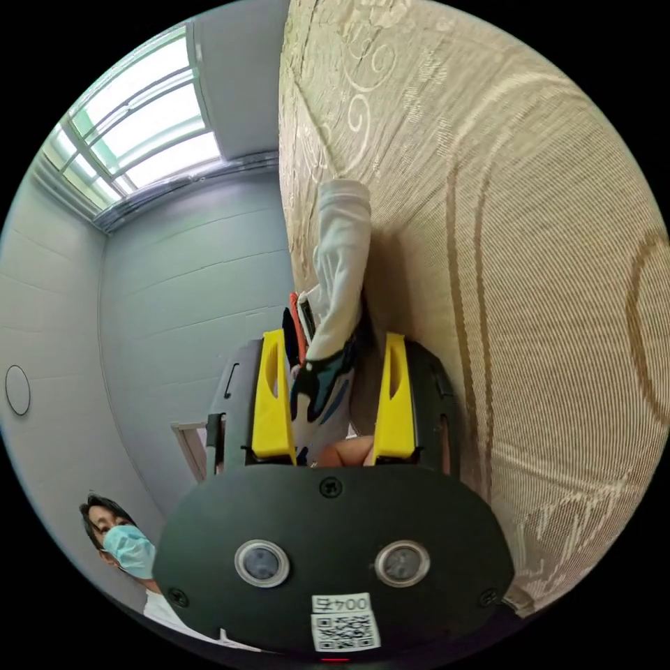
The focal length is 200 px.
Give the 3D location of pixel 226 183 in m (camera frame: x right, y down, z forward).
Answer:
(-1.712, -2.436, 2.132)

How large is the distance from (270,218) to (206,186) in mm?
1339

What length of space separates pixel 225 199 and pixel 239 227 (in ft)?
1.95

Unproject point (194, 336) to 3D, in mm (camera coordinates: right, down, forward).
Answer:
(-1842, -73, 2125)

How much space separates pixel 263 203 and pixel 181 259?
1.40 metres

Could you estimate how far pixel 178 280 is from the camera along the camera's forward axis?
6.749ft

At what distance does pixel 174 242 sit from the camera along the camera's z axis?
79.29 inches

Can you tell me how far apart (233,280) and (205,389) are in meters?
1.46

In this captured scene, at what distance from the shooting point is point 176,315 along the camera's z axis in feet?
6.76

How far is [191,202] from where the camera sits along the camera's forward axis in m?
2.02

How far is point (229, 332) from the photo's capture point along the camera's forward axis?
2.23 meters

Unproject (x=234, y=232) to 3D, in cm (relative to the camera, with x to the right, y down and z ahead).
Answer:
(-141.8, -150.0, 222.2)

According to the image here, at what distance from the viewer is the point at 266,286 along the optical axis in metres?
2.33

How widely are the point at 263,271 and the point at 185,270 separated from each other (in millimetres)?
1129

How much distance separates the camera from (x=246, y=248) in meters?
2.27

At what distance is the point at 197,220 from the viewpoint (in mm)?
2082

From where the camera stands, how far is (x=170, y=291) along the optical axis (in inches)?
80.00

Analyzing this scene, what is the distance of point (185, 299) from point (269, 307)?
118.5cm
